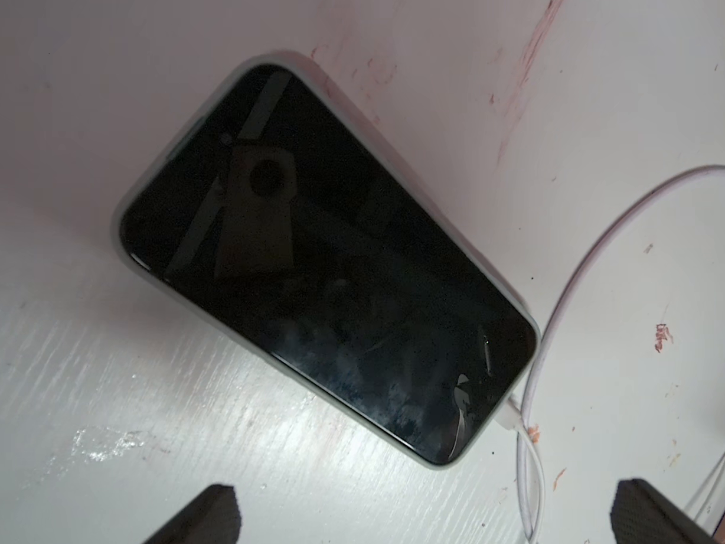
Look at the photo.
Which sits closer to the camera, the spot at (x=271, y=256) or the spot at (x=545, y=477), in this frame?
the spot at (x=271, y=256)

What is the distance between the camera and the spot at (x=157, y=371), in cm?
14.3 cm

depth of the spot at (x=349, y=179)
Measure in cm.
13.4 cm

